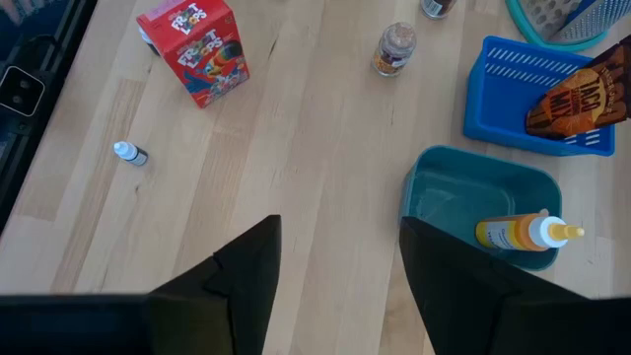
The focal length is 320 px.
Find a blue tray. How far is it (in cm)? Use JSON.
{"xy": [538, 94], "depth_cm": 40.7}
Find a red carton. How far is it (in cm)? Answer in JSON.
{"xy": [193, 54], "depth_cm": 29.4}
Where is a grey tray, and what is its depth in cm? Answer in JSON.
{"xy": [473, 201], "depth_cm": 37.6}
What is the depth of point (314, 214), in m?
0.366
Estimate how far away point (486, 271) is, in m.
0.067
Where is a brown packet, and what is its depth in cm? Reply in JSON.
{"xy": [578, 104], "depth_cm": 33.8}
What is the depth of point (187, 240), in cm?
35.2
